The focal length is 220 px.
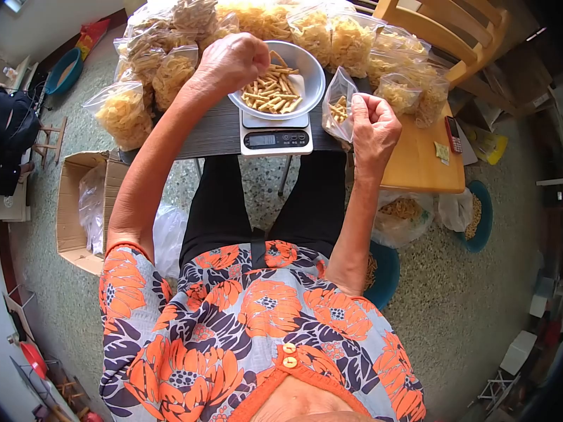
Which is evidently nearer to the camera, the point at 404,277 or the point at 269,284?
the point at 269,284

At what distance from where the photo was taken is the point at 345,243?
0.335 m

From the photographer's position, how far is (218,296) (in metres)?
0.282

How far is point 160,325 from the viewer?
6.15 inches

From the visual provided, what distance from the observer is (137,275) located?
0.186 m

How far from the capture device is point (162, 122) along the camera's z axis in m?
0.209

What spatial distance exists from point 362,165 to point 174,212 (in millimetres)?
779

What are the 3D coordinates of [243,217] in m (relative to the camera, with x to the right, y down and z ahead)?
(-0.108, 0.018, 0.603)

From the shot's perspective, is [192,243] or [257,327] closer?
[257,327]

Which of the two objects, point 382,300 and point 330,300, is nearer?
point 330,300

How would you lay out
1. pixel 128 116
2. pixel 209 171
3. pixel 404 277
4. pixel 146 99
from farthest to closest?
1. pixel 404 277
2. pixel 209 171
3. pixel 146 99
4. pixel 128 116

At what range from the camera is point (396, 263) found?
0.862 meters

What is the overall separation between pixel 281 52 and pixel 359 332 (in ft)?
1.707

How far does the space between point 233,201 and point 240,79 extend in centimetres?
41.2

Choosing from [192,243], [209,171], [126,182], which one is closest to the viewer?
[126,182]

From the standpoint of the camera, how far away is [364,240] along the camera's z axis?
0.314m

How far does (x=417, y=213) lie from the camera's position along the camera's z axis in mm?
807

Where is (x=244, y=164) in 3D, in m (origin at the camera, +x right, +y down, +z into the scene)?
(-0.159, -0.202, 0.915)

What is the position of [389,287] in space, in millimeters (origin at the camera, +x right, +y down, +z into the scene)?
(514, 358, 884)

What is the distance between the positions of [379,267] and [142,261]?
0.979 meters

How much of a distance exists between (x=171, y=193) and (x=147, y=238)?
0.700 meters

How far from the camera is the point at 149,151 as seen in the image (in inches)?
8.38

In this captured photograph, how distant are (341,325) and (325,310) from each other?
0.034 metres
